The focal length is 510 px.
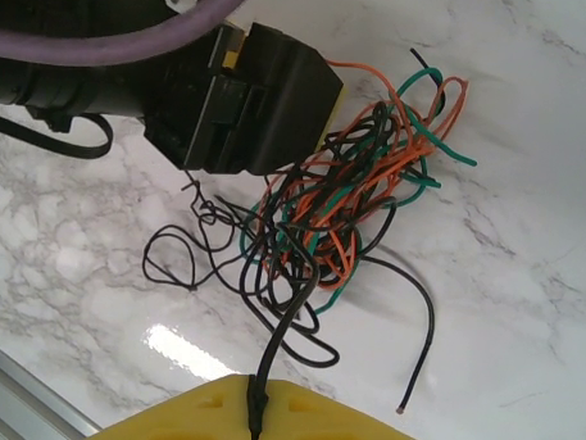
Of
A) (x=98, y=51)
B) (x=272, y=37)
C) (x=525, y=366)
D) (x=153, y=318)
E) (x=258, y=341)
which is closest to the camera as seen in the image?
(x=98, y=51)

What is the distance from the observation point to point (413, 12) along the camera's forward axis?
0.947 ft

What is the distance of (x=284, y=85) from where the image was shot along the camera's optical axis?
0.205m

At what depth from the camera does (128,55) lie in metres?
0.129

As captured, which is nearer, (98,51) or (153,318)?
(98,51)

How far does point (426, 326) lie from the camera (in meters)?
0.271

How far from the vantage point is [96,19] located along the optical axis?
6.47 inches

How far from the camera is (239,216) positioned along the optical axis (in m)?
0.305

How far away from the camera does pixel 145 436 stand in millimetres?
70

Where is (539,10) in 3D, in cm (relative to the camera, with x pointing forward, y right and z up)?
(27.1, 12.8, 10.9)

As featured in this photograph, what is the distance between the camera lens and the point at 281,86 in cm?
20.5

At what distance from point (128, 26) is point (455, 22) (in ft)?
0.606

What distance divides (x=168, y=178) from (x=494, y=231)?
194 millimetres

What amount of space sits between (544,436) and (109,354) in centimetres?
24.9

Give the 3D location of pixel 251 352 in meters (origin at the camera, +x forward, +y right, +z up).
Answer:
(0.296, -0.024, -0.077)

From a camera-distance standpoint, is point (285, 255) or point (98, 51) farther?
point (285, 255)
